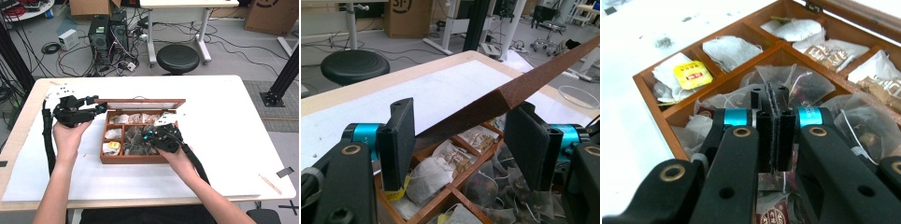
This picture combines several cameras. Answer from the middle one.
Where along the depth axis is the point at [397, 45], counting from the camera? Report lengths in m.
2.222 metres

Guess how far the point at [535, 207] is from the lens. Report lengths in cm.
22.2 centimetres

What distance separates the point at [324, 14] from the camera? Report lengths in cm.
145.1 centimetres

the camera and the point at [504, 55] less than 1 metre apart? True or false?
false

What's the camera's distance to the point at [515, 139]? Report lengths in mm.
100 millimetres

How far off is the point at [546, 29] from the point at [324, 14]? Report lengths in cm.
364.9 centimetres

